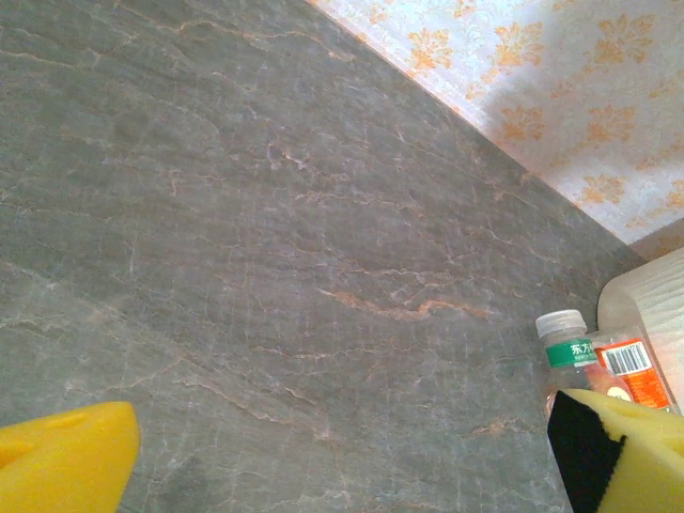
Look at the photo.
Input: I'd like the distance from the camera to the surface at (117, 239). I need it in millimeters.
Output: The surface at (117, 239) has a depth from the camera of 267 mm.
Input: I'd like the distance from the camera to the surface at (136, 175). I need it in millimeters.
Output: The surface at (136, 175) has a depth from the camera of 290 mm.
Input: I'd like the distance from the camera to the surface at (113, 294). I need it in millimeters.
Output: The surface at (113, 294) has a depth from the camera of 252 mm.
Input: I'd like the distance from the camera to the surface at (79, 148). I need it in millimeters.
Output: The surface at (79, 148) has a depth from the camera of 280 mm.
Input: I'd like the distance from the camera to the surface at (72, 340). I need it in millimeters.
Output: The surface at (72, 340) has a depth from the camera of 233 mm.
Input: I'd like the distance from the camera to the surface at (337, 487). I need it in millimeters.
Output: The surface at (337, 487) has a depth from the camera of 266 mm.
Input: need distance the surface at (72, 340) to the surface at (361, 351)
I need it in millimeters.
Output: The distance from the surface at (72, 340) to the surface at (361, 351) is 188 mm.
